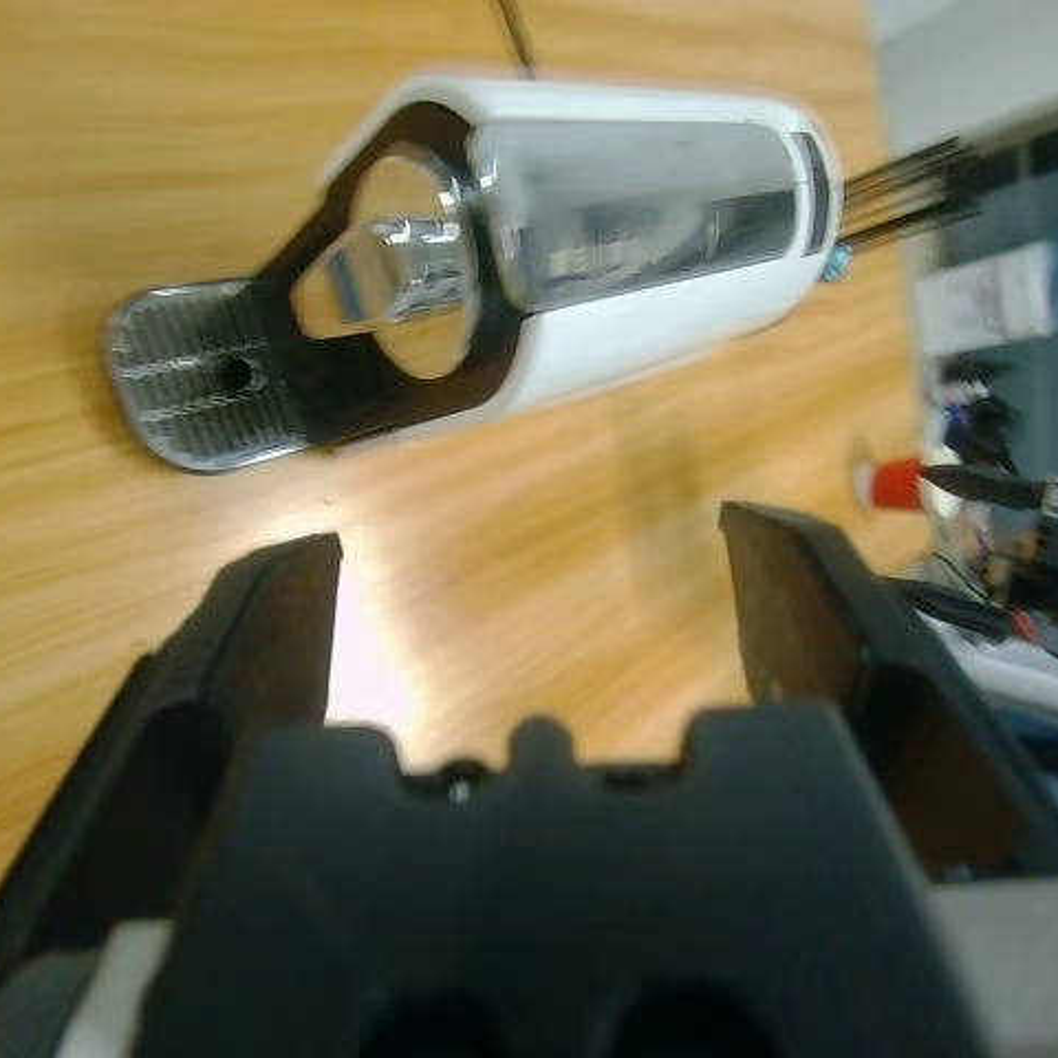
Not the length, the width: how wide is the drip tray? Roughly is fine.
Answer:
I'd estimate 3 in.
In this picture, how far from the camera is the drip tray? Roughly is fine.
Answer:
Depth: 12 in.
